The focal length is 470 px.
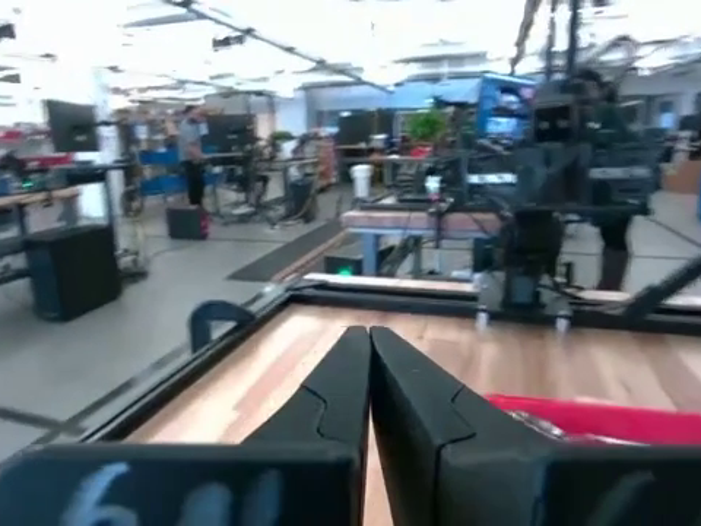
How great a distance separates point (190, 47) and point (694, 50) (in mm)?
4964

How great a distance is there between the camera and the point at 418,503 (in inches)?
2.72

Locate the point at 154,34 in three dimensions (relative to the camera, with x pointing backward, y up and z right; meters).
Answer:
(-5.067, 2.502, -2.153)

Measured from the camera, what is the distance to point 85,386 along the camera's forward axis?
227.2 cm

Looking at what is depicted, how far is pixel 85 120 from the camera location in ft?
12.50

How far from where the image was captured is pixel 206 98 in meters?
5.44

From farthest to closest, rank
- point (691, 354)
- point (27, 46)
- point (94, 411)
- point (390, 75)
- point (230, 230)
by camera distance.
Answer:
point (230, 230) > point (390, 75) > point (27, 46) > point (94, 411) > point (691, 354)

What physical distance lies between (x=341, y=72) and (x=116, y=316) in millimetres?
3538

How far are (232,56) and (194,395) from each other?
546.4cm

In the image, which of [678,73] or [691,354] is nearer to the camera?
[691,354]

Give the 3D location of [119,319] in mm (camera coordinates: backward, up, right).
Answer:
(-3142, -384, -1581)

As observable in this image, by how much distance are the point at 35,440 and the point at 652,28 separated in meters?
5.50

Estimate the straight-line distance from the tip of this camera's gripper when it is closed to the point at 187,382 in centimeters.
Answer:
47.7

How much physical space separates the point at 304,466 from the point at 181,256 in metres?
5.06

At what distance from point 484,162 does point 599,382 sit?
27.5 centimetres

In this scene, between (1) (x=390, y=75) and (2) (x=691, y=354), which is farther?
(1) (x=390, y=75)

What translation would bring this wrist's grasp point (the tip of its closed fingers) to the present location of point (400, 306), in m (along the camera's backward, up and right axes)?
(-0.646, -0.049, 0.074)

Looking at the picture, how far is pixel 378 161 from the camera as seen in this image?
555.8 cm

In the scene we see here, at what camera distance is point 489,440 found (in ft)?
0.20

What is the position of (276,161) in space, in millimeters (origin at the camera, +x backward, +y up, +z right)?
(-5702, 1226, -899)

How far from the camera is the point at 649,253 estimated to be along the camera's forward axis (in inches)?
143.07

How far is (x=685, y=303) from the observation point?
0.70 meters

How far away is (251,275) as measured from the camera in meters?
4.08

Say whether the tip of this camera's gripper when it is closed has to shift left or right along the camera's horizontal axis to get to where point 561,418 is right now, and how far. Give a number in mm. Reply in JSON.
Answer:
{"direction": "right", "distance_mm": 186}

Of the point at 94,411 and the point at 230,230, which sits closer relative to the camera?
the point at 94,411

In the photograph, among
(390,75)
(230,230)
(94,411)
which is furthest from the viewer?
(230,230)

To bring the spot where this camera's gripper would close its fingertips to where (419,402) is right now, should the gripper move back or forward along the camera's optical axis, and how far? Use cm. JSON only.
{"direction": "back", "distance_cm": 4.0}
